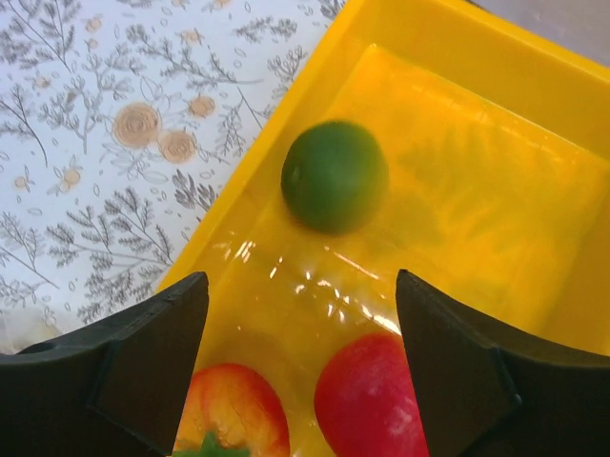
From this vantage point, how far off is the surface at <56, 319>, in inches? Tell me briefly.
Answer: Close to 10.9 inches.
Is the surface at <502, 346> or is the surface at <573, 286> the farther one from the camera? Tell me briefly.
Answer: Looks like the surface at <573, 286>.
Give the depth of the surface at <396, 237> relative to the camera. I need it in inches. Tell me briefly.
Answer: I'd estimate 11.0 inches.
